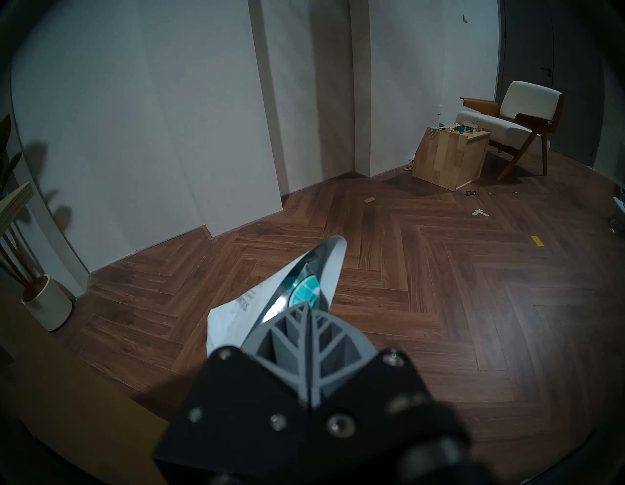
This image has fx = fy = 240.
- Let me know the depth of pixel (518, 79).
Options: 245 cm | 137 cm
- 245 cm
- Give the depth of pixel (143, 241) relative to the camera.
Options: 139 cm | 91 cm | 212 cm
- 139 cm
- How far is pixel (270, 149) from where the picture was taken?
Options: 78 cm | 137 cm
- 137 cm
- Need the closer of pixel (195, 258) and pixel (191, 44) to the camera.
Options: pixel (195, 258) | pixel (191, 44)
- pixel (191, 44)
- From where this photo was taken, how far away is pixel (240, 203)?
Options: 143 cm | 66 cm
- 143 cm
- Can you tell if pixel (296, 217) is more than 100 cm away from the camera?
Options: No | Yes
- Yes
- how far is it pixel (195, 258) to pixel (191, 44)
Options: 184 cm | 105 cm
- 105 cm
